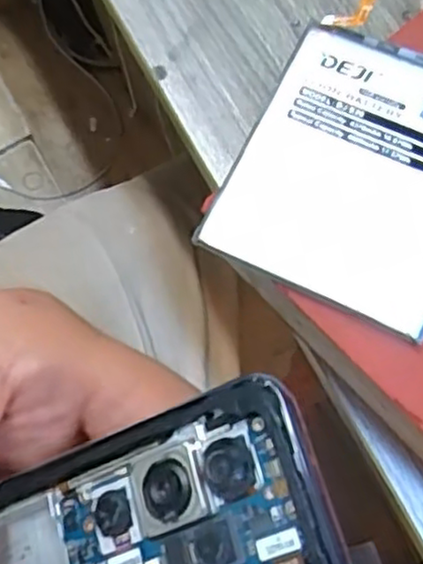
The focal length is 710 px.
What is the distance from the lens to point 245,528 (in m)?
0.125

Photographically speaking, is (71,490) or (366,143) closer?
(71,490)

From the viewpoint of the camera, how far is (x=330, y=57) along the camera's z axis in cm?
18.9

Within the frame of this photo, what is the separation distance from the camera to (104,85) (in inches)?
42.83

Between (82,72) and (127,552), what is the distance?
1.032 metres

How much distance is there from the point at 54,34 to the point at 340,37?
0.946 m

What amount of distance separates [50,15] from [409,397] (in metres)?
0.990

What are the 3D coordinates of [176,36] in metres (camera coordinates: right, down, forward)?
(-0.013, -0.087, 0.247)

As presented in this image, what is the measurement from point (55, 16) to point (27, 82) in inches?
5.05

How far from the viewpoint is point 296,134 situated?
186mm

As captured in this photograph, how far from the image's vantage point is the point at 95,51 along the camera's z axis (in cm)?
104.9

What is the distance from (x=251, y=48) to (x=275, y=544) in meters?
0.177

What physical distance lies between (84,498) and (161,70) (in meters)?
0.154

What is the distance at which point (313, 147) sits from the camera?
0.607 feet

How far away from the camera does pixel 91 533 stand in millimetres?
141

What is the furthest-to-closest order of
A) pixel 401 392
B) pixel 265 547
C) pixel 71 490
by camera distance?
1. pixel 401 392
2. pixel 71 490
3. pixel 265 547

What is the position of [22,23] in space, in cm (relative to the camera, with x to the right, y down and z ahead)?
(-28.5, -39.0, 105.5)

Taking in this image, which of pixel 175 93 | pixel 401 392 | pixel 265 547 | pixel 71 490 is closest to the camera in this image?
pixel 265 547

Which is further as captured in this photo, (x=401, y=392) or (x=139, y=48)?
(x=139, y=48)

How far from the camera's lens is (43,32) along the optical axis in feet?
3.441

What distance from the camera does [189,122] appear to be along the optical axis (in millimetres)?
243

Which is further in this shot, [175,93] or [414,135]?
[175,93]

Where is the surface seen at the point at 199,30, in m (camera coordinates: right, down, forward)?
(-0.004, -0.090, 0.248)
